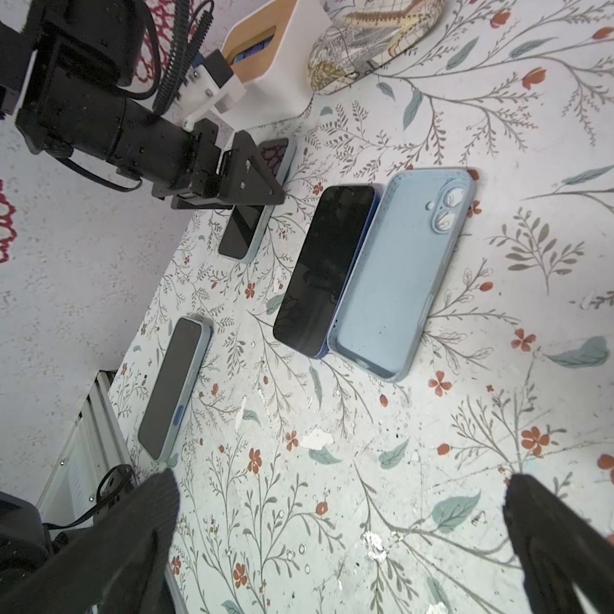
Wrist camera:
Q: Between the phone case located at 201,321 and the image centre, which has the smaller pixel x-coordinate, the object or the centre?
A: the object
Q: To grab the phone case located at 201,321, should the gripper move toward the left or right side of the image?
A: left
